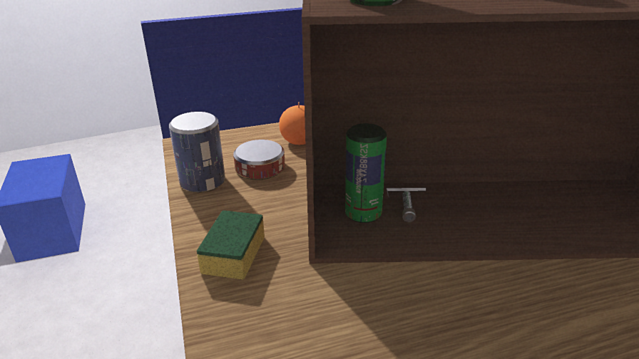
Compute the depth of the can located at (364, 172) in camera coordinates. 67.9 cm.
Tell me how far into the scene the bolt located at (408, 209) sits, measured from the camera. 72.2 cm.
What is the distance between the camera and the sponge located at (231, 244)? 64.0 cm.
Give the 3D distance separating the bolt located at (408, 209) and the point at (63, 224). 180.6 cm.
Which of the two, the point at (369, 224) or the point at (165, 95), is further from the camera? The point at (165, 95).
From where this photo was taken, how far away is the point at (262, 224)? 69.4 cm.
